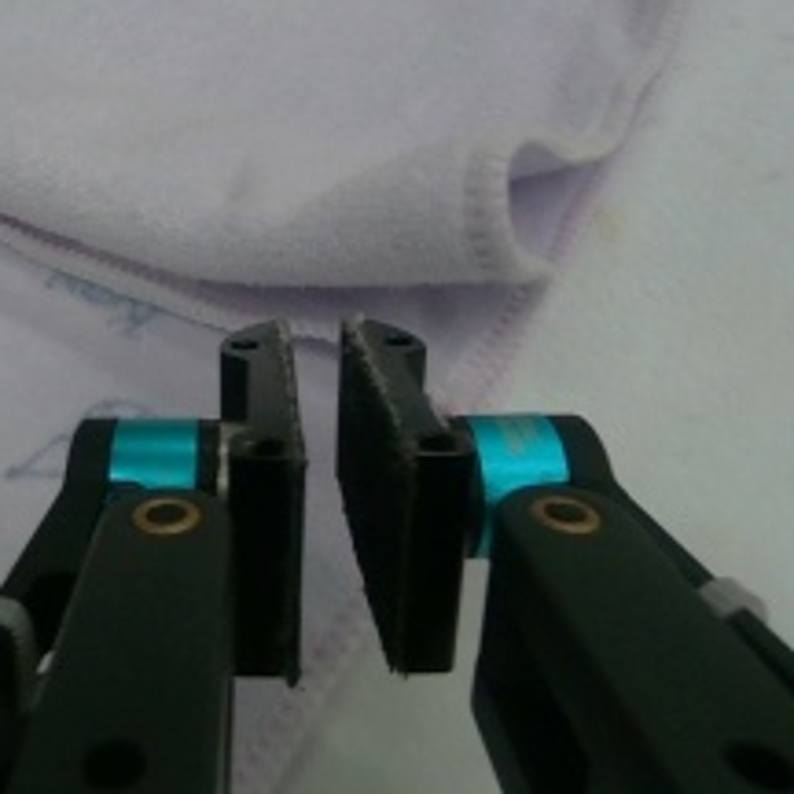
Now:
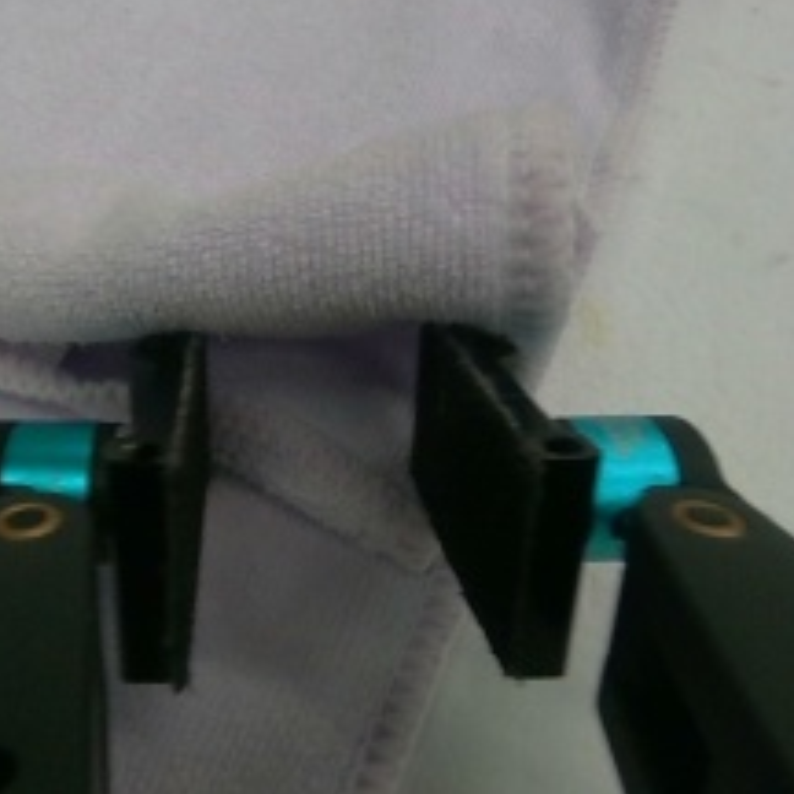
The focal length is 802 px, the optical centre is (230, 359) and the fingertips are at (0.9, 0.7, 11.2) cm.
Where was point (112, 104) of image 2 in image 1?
[237, 82]
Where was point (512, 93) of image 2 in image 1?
[551, 56]
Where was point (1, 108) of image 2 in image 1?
[156, 87]
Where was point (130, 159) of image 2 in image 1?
[246, 121]
